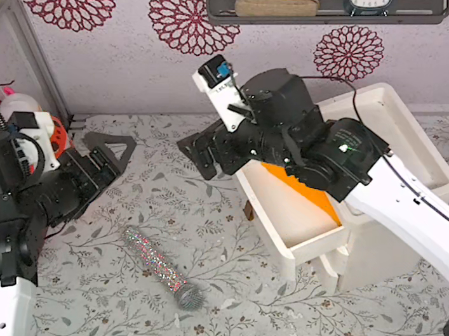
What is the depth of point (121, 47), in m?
1.119
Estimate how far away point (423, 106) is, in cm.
128.4
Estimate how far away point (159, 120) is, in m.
1.242
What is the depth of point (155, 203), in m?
1.067
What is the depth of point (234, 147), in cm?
62.1
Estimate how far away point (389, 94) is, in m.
0.900
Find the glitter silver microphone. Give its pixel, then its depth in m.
(190, 298), 0.875 m
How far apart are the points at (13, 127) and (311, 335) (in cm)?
61.3
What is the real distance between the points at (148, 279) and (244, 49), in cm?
57.3
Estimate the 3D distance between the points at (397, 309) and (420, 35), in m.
0.621
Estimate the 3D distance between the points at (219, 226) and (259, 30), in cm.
45.7
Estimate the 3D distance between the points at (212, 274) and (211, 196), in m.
0.196
